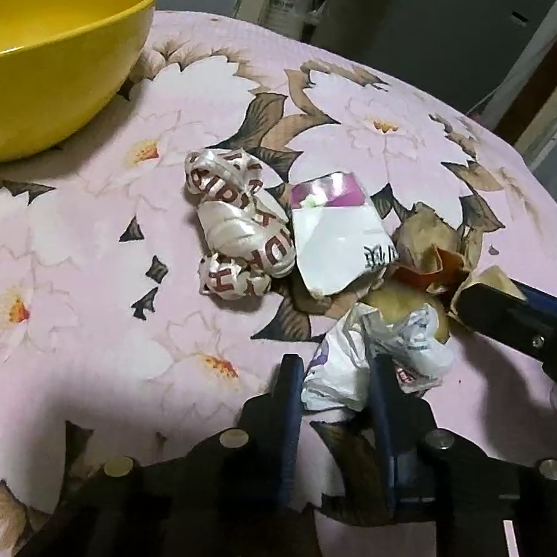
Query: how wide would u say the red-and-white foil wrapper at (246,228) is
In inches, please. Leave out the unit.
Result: 1.2
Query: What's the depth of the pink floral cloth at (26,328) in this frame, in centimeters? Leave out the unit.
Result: 8.9
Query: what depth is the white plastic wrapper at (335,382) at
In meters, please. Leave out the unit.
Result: 0.117
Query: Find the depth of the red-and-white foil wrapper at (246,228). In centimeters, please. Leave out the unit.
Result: 12.2
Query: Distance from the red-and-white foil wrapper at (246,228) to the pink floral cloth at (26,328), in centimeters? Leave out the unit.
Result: 8.1
